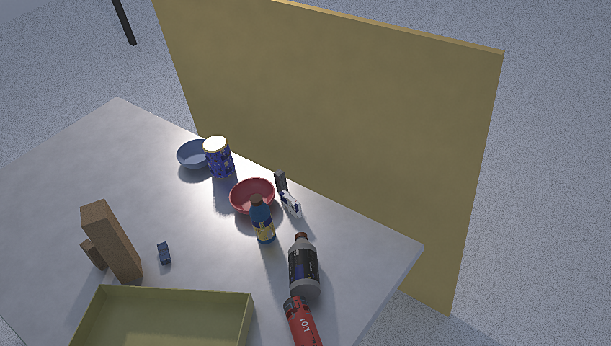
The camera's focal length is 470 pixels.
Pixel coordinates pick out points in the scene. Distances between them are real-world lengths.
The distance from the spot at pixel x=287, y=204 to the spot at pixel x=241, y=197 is 6.0 inches.
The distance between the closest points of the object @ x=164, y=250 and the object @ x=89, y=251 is 5.0 inches.
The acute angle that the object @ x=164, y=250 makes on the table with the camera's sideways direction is 68 deg.
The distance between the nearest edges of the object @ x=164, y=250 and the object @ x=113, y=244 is 2.0 inches.
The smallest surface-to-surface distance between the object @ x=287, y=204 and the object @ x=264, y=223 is 2.7 inches.
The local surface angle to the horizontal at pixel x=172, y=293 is 89 deg.
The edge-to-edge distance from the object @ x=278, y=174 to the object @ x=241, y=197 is 0.3 inches.
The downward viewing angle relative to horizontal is 44 deg.
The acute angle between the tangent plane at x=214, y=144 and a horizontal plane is 0 deg.
